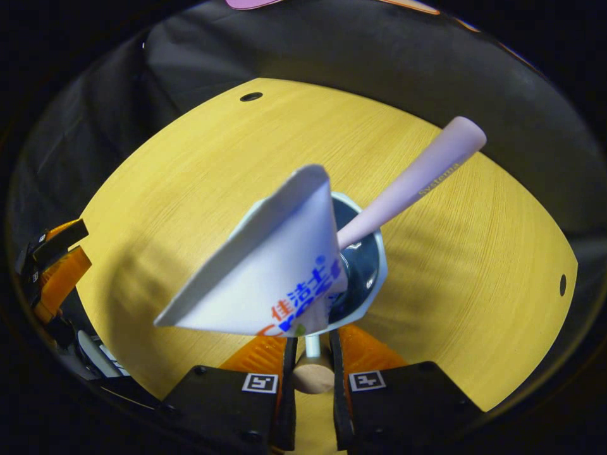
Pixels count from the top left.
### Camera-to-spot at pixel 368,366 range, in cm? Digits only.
6.7

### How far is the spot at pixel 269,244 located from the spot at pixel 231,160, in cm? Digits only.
25.4

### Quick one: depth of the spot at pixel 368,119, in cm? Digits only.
28.3

